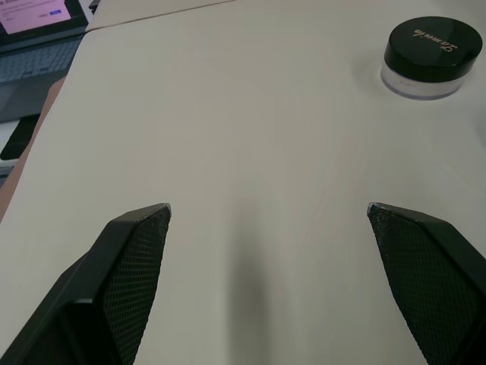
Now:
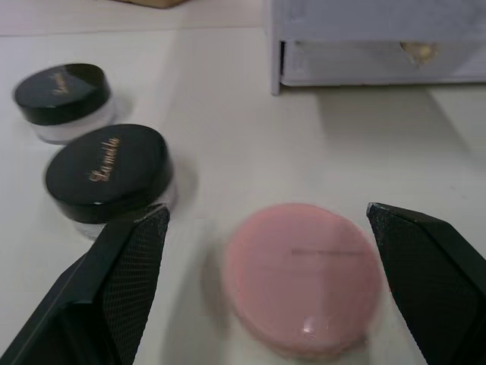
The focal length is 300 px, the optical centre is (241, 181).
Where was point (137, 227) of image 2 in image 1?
on the gripper
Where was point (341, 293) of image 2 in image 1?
out of view
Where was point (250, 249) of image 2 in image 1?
out of view
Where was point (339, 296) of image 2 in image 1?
out of view
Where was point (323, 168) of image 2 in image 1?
out of view
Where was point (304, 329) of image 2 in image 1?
out of view
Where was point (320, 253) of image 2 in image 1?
out of view
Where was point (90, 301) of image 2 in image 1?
on the gripper
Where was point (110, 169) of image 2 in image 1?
out of view
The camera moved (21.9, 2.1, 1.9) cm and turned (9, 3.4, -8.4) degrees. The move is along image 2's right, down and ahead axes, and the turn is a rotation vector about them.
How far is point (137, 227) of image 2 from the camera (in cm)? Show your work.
Same point in image 1: it moves with the camera, so can't triangulate
Depth by eye ≈ 7.5 cm
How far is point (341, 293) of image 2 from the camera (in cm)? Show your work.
Same point in image 1: out of view, so can't triangulate
Depth by eye ≈ 9.5 cm
